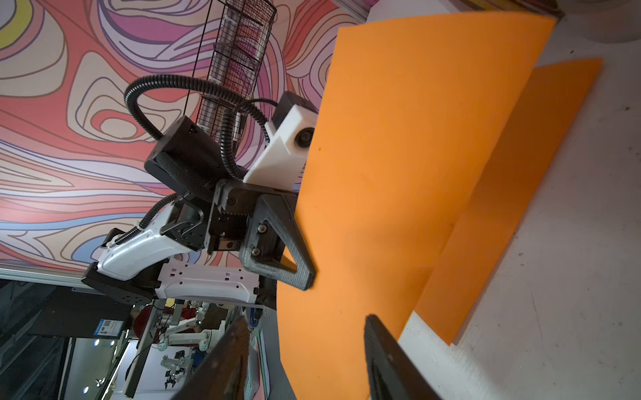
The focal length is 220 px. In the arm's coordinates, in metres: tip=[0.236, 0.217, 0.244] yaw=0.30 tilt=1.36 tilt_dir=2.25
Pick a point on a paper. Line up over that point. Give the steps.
Paper: at (399, 173)
Going straight down, the gripper lands at: (556, 362)
Gap right in the picture ~ 0.048 m (measured in the arm's xy plane; from this camera angle, the point appears left of the landing spot)
Gap up in the picture ~ 0.054 m
Picture right, in the arm's axes = (cos(yaw), sin(yaw)) = (cos(0.30), sin(0.30)) = (0.955, 0.296)
Picture up, in the arm's axes = (-sin(yaw), cos(yaw)) = (-0.296, 0.955)
Move = gap right * picture right + gap up * picture up = 0.048 * (0.955, 0.296) + 0.054 * (-0.296, 0.955) = (0.030, 0.066) m
Goal = tip + move = (0.236, 0.217) + (0.030, 0.066) = (0.266, 0.283) m
Distance to move = sqrt(0.030**2 + 0.066**2) = 0.072 m
Lined up already (within 0.02 m)? 0.072 >= 0.02, so no
